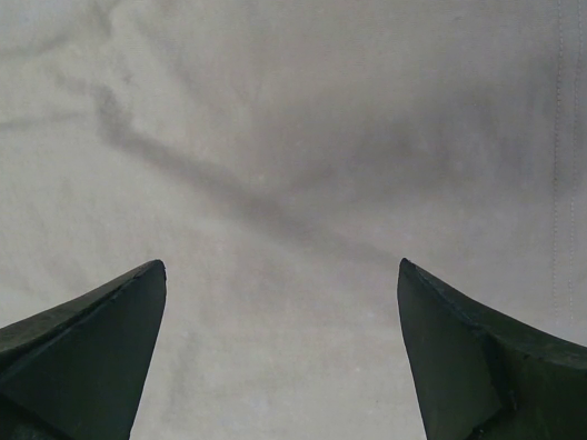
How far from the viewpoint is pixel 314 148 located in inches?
7.39

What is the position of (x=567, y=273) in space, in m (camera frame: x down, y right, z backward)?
(0.025, 0.128, -0.202)

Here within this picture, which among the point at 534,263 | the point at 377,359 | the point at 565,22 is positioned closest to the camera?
the point at 565,22

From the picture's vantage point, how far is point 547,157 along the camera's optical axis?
0.185 metres

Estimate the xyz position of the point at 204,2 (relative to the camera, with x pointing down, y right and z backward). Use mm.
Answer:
(-86, -35, -171)

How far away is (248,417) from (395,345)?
89mm

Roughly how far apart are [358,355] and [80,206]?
0.498ft

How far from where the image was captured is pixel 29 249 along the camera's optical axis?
0.209 metres

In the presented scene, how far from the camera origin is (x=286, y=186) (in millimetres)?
194

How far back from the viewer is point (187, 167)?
0.632ft

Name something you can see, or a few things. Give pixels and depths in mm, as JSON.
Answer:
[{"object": "flat tan cloth", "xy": [264, 121], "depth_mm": 185}]

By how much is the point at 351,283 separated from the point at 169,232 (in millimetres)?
89

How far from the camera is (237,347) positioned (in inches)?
8.72

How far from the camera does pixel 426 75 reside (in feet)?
0.579

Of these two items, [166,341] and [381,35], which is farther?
[166,341]

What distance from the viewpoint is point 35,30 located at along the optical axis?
0.177 m

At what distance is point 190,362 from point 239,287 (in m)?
0.052
